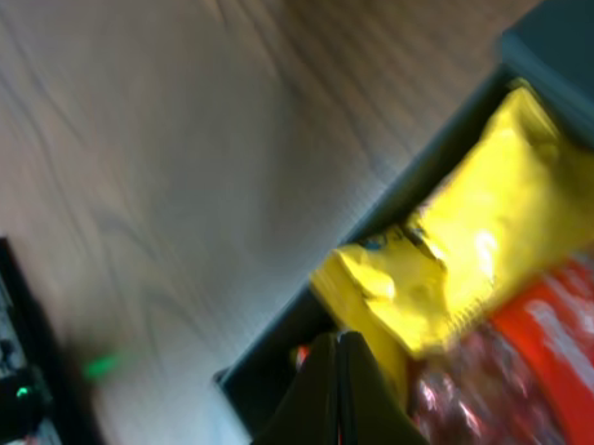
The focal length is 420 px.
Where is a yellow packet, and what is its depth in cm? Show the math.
Position in the image: (533, 197)
Edges: (386, 328), (584, 150)
Apparent size = sqrt((584 - 386)**2 + (328 - 150)**2) = 266 px
Real size ~ 8.8 cm
Distance from the camera = focal length * real size / apparent size = 420 * 8.8 / 266 = 13.9 cm
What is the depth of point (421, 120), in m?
0.221
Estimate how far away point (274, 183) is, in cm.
27.7
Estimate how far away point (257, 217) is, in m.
0.285
